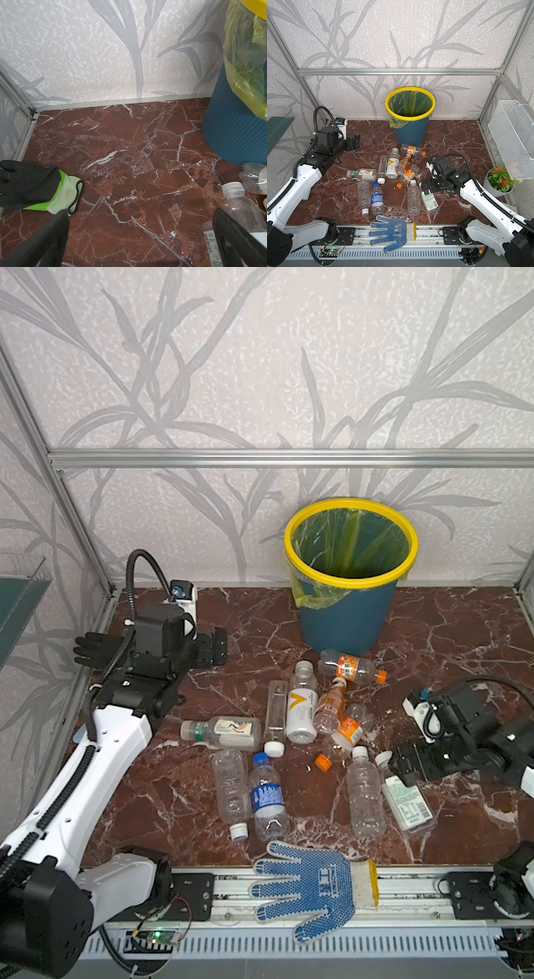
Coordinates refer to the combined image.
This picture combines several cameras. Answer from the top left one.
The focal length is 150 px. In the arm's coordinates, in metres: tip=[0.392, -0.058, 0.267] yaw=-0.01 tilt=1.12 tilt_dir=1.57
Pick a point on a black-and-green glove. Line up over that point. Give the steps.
Black-and-green glove: at (26, 185)
Going straight down, the gripper lands at: (139, 244)
Offset right in the image ≈ -0.263 m
Offset up in the image ≈ 0.106 m
Image right, in the arm's axes = (cos(yaw), sin(yaw)) = (cos(-0.01), sin(-0.01)) = (1.000, -0.010)
Image up, in the arm's axes = (-sin(yaw), cos(yaw)) = (0.010, 1.000)
Move = offset right × image right + offset up × image up = -0.263 × (1.000, -0.010) + 0.106 × (0.010, 1.000) = (-0.262, 0.109) m
Target = tip + move = (0.392, -0.058) + (-0.262, 0.109) = (0.130, 0.051) m
Length of the move = √((-0.262)² + 0.109²) = 0.284 m
Lined up before moving (within 0.02 m)? 0.284 ≥ 0.02, so no
